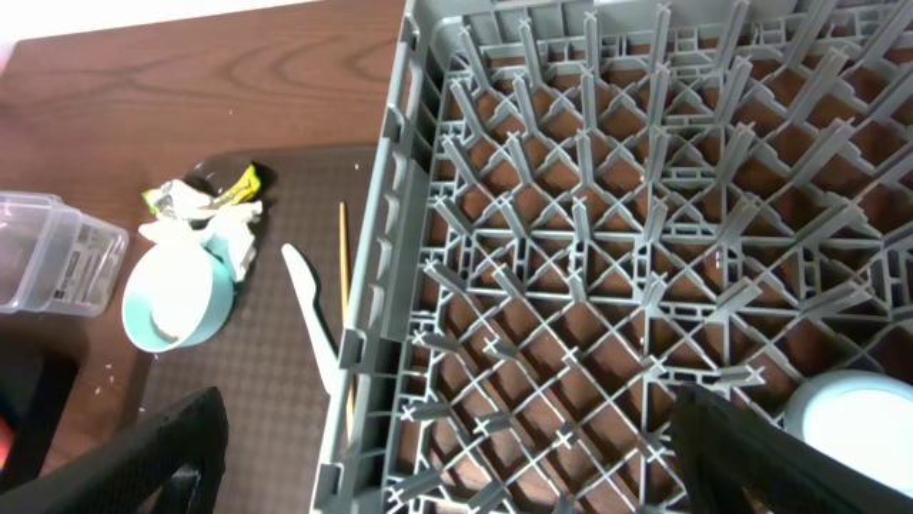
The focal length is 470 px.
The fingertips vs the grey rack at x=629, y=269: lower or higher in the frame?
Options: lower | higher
lower
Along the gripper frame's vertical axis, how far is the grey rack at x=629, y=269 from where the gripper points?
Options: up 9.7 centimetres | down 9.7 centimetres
down 9.7 centimetres
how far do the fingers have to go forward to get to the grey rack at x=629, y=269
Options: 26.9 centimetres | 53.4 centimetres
26.9 centimetres
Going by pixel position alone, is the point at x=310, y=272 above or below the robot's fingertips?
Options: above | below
above
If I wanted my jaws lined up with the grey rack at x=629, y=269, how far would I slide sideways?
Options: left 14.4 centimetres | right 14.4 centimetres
right 14.4 centimetres
